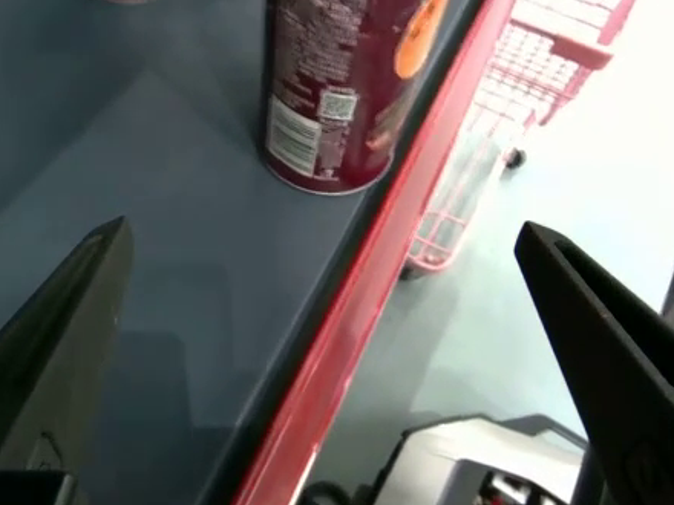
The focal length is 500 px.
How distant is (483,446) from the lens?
0.90 metres

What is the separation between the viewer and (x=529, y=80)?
741 mm

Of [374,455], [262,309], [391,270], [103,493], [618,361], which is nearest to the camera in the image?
[618,361]

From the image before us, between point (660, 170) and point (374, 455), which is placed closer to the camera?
point (374, 455)

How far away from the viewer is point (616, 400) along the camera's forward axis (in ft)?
0.31

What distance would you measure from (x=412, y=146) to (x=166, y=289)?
142 mm

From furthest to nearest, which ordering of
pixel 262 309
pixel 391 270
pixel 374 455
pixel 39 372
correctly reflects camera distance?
pixel 374 455, pixel 391 270, pixel 262 309, pixel 39 372

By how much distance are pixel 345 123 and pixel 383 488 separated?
796mm

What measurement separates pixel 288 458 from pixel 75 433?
0.11 meters

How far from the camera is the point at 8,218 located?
0.654ft

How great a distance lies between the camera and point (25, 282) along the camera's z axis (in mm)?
187

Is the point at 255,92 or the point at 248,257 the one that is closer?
the point at 248,257

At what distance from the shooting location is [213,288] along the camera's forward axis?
0.646ft

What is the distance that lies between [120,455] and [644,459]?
0.487 ft

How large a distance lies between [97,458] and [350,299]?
0.11 metres

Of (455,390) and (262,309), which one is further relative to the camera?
(455,390)

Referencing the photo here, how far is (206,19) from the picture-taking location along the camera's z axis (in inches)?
10.96

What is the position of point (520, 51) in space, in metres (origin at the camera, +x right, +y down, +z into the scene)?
(0.245, -0.272, 0.707)

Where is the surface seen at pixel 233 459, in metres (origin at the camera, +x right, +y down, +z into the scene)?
(-0.036, 0.071, 0.168)

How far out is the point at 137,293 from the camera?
192mm

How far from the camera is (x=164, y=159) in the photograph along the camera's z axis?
8.88 inches

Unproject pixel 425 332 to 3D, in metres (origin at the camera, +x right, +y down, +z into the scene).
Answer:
(0.201, 0.189, 1.191)
